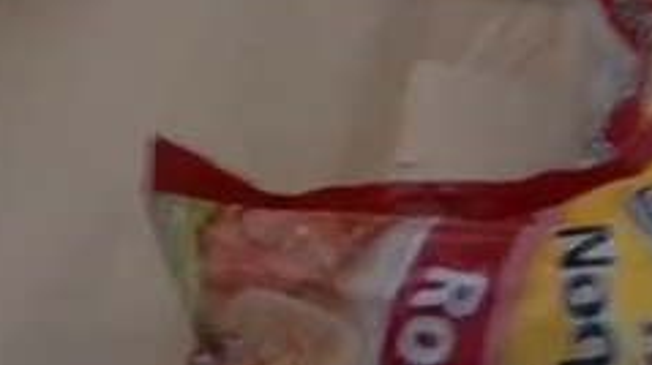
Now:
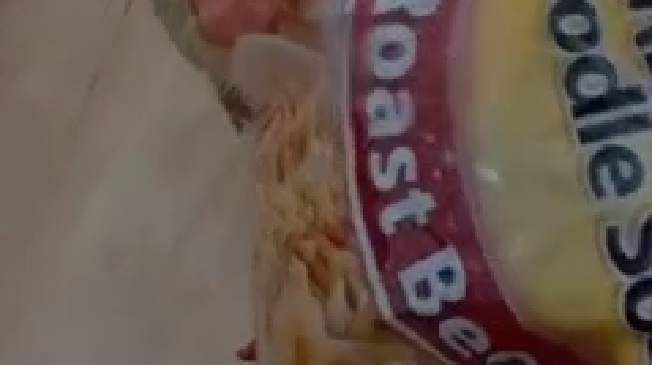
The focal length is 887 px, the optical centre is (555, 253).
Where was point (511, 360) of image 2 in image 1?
moved
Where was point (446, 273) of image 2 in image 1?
out of view
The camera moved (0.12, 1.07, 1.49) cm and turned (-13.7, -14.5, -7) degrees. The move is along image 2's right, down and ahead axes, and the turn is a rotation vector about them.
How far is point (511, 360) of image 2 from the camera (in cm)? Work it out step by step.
Match in image 1: it moved, so can't triangulate
Estimated depth: about 9.8 cm
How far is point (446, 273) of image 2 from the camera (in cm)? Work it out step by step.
Match in image 1: out of view, so can't triangulate
Estimated depth: about 9.8 cm
